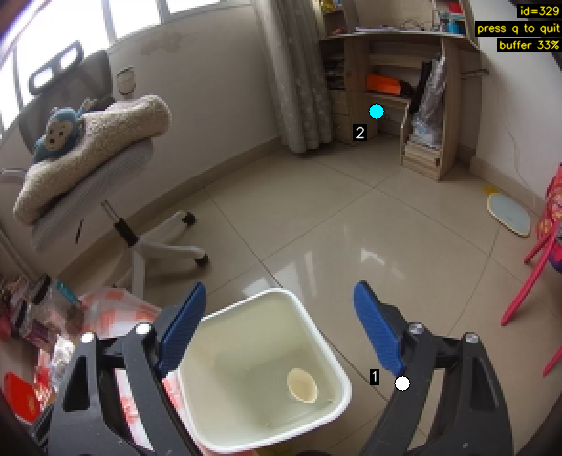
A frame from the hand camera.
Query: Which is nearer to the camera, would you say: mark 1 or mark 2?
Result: Mark 1.
